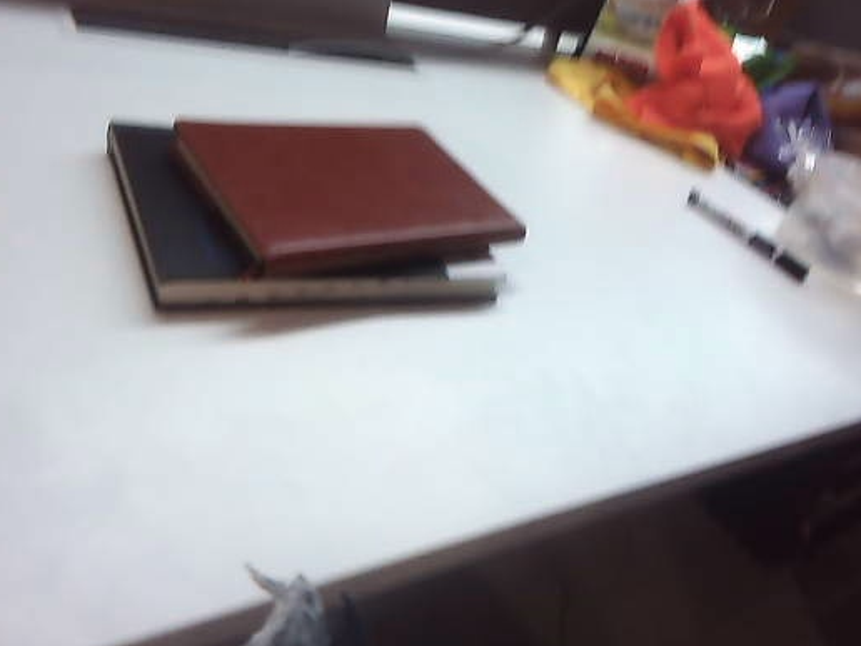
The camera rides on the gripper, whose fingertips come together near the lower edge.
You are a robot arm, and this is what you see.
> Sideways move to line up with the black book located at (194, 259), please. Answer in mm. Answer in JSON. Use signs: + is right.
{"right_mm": -111}
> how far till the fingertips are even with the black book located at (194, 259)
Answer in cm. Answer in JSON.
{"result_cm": 33}
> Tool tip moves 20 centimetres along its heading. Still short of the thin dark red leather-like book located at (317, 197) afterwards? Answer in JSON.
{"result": true}
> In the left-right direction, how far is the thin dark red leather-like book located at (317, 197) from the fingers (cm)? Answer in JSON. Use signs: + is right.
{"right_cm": -5}
